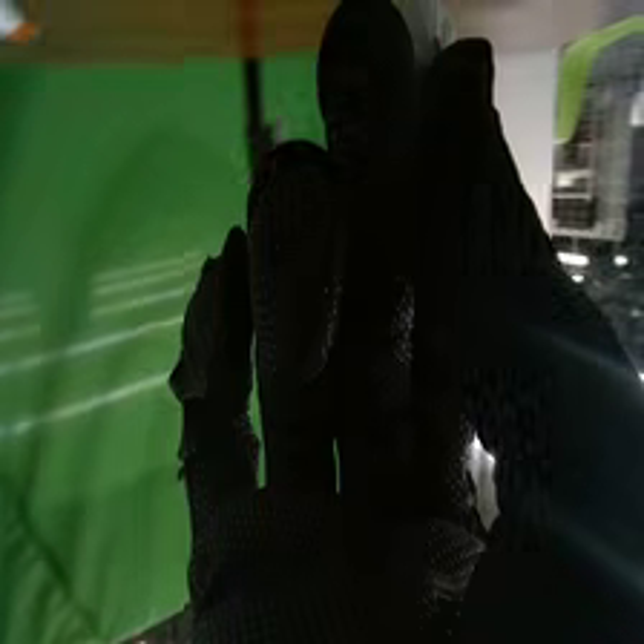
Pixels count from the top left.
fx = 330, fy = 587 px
At what distance from the camera does the green cloth at pixel column 102, row 317 appear (inches)? Just the number.
=> 41.4
Estimate the true distance between the spot at pixel column 7, row 366 and the green cloth at pixel column 102, row 317. I need it in inches. Just the number.
=> 9.7
I want to know how far the spot at pixel column 107, row 495 is from the camera. I need it in inches. Just the number.
=> 43.8
Between the spot at pixel column 122, row 619 and the spot at pixel column 10, row 199, how far is it (inches)? Just the number.
=> 34.1
What distance is the spot at pixel column 122, row 619 from the camera at (inches)? Just the number.
=> 46.5
Distance of the spot at pixel column 165, row 337 from the lens (inches)? Just the number.
=> 45.3
How far is the spot at pixel column 7, row 366 from where the picture was taken (inches)? Just the number.
=> 37.5
Calculate the distance from the spot at pixel column 107, row 495 to the spot at pixel column 73, row 334. I need it in inches. Just the number.
=> 13.1
